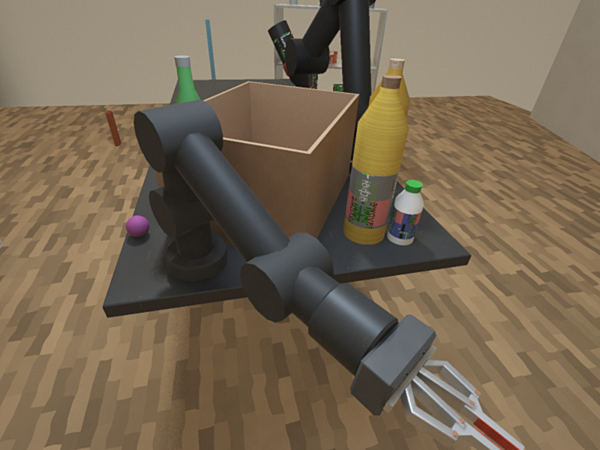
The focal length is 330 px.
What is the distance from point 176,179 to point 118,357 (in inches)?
51.46

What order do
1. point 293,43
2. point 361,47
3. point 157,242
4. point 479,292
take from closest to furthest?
point 157,242, point 361,47, point 293,43, point 479,292

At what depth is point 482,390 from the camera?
4.454ft

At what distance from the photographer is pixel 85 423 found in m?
1.20

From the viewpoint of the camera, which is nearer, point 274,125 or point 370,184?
point 370,184

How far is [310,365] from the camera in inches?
55.96

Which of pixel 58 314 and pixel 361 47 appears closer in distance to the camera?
pixel 361 47

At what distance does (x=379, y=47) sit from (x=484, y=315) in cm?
167.8

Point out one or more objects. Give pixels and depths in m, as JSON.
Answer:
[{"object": "bottle", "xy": [406, 214], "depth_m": 0.628}, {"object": "ball", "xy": [137, 226], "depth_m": 0.636}]

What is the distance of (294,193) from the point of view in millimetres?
533

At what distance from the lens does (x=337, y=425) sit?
1226 mm

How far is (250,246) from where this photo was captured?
39.4 centimetres

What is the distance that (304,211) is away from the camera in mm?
547

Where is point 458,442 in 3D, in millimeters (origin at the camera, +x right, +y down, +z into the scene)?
(581, 798, 1193)

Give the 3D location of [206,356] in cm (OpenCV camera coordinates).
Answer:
(-41.3, 58.2, 143.9)

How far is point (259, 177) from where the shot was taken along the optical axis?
0.54 meters

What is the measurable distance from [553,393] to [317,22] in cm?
167.8

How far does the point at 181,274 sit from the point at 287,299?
0.27 meters
